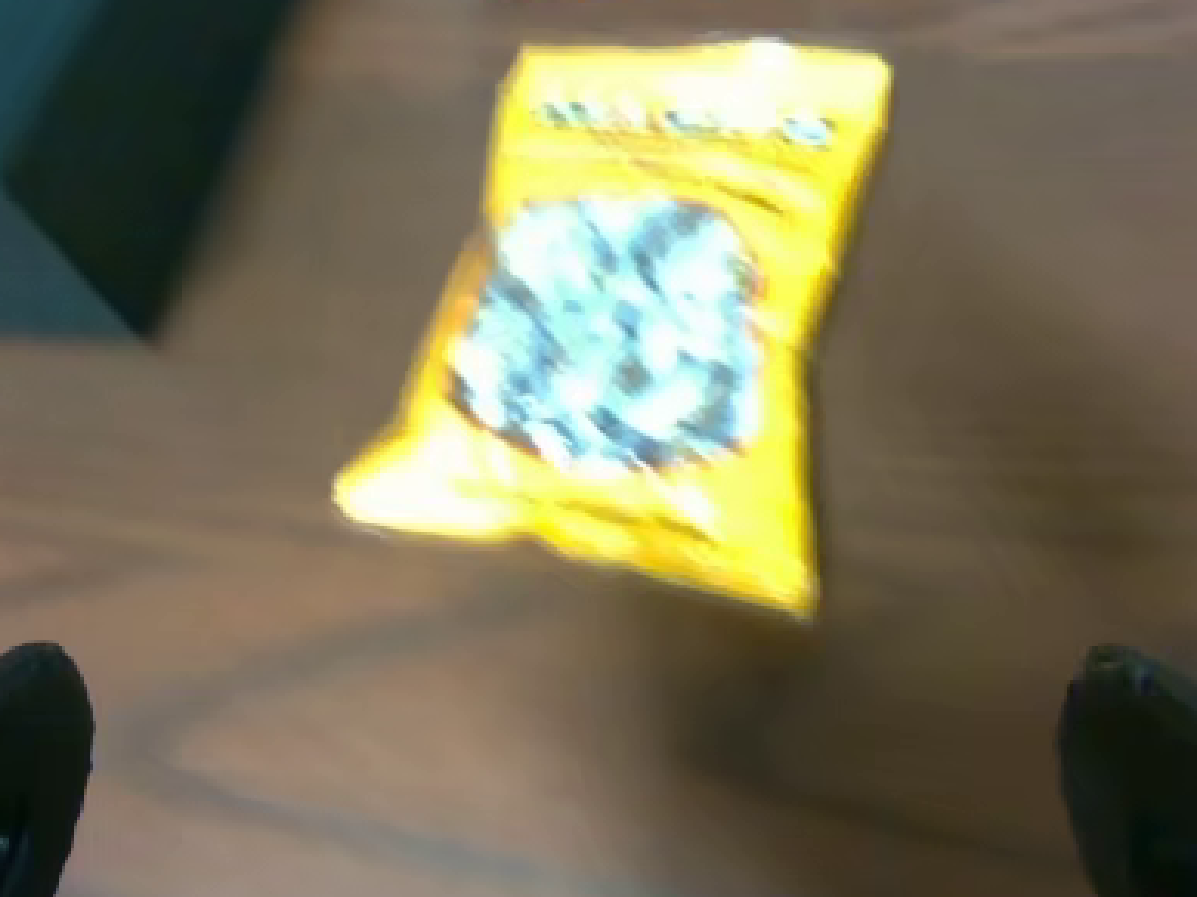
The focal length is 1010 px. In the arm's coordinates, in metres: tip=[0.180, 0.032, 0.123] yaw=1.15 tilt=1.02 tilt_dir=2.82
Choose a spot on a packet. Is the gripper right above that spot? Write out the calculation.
Packet: pixel (595, 434)
Going straight down, the gripper lands at: (670, 883)
Offset right in the picture ~ -0.011 m
Offset up in the picture ~ 0.093 m
Picture right, in the arm's axes = (cos(yaw), sin(yaw)) = (cos(1.15), sin(1.15)) = (0.408, 0.913)
Picture up, in the arm's axes = (-sin(yaw), cos(yaw)) = (-0.913, 0.408)
Move = offset right * picture right + offset up * picture up = -0.011 * (0.408, 0.913) + 0.093 * (-0.913, 0.408) = (-0.089, 0.028) m
Target = tip + move = (0.180, 0.032) + (-0.089, 0.028) = (0.091, 0.060) m
Length of the move = sqrt((-0.089)**2 + 0.028**2) = 0.093 m
Lined up (within 0.02 m)? 0.093 >= 0.02, so no
